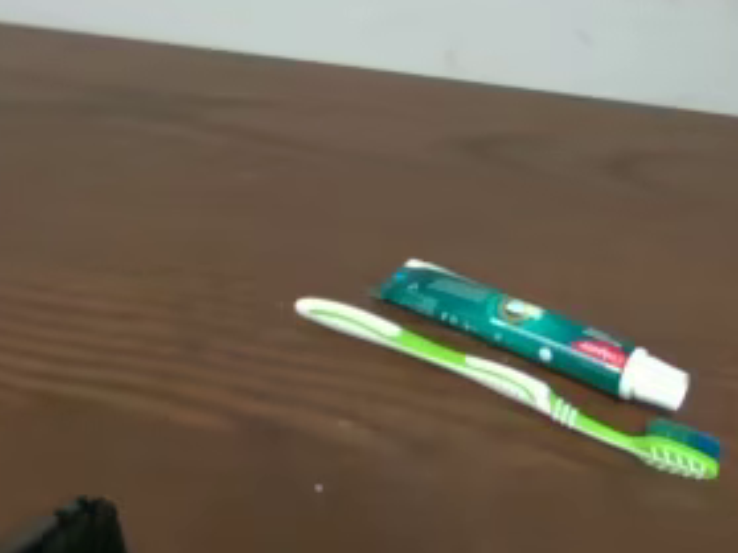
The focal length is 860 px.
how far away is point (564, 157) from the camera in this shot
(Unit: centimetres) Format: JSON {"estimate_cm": 51.8}
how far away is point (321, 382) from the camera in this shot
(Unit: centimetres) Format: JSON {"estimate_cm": 35.5}
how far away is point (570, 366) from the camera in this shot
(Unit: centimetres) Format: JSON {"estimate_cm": 34.4}
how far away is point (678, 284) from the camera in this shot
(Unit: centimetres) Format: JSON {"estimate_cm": 41.3}
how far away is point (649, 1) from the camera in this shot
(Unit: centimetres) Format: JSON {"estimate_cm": 54.6}
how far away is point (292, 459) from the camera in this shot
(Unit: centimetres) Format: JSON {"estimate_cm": 32.2}
